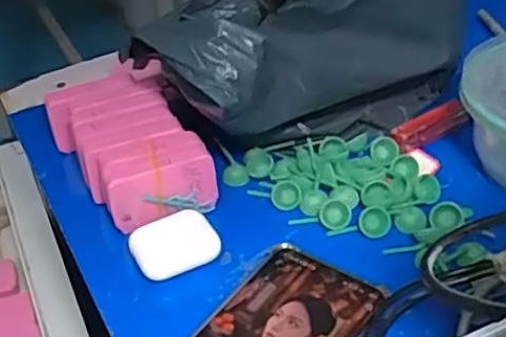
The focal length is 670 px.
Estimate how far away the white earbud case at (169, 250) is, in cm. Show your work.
Endpoints: (134, 261), (214, 229)
Physical span ≈ 5.5 cm
Span in pixels = √((214 − 134)² + (261 − 229)²) = 86 px
Depth = focal length × physical span ÷ span in pixels = 670 × 5.5 ÷ 86 = 42.8 cm
